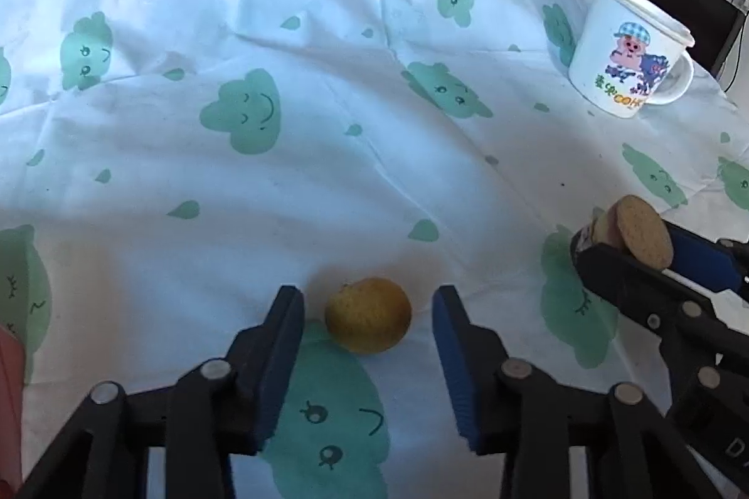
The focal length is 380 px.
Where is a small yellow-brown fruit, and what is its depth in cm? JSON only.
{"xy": [369, 315], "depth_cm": 11.0}
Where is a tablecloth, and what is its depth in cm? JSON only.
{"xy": [252, 211], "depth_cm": 15.1}
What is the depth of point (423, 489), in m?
0.09
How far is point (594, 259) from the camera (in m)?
0.12
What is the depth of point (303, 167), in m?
0.17
